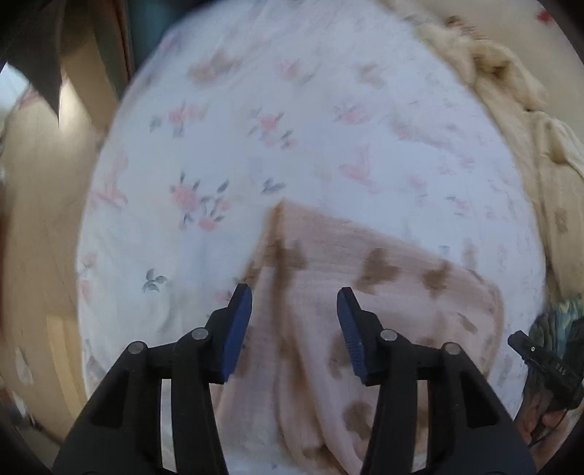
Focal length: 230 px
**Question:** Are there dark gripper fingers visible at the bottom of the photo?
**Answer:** Yes, there are.

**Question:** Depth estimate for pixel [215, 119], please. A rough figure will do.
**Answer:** 20 centimetres.

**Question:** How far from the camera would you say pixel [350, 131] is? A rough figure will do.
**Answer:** 24 centimetres.

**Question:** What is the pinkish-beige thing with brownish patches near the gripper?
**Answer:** It is a piece of soft cloth.

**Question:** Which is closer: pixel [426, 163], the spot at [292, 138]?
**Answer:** The spot at [292, 138].

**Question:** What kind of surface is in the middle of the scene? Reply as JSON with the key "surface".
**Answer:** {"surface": "white fabric with a floral print"}

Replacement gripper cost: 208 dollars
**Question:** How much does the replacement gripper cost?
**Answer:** The replacement gripper costs 208 dollars.

